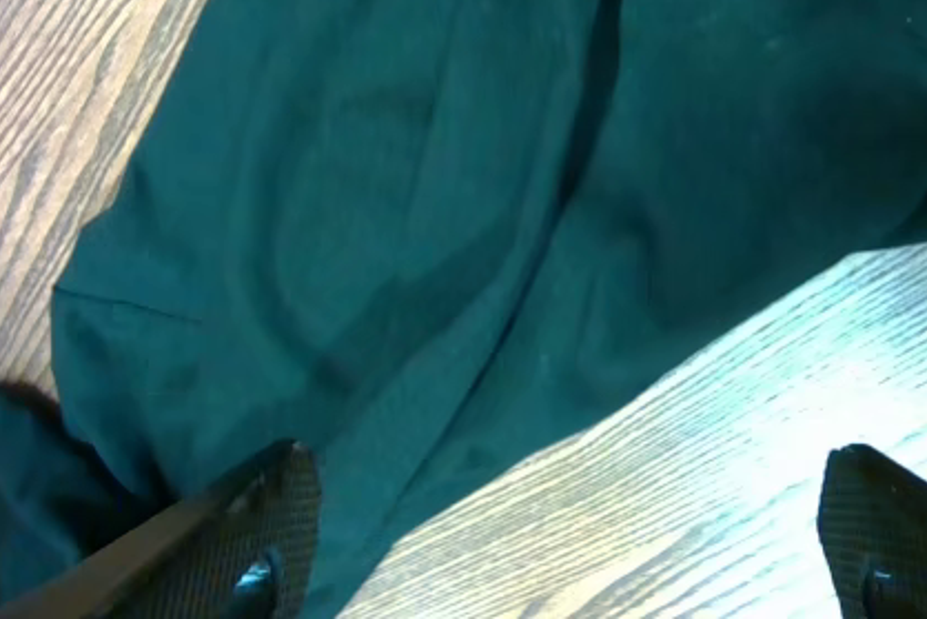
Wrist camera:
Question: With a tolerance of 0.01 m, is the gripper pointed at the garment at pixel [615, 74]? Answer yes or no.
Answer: No

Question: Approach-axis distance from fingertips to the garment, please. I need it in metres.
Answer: 0.148 m

